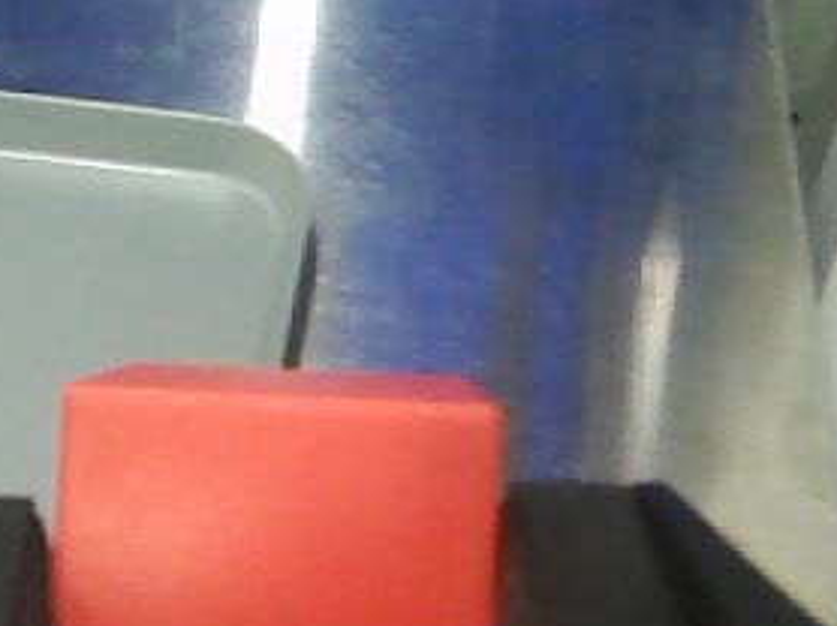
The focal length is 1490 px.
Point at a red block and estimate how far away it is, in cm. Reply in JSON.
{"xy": [272, 537], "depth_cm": 10.8}
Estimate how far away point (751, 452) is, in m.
0.372
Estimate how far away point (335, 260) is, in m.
0.421
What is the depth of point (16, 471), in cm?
35.8
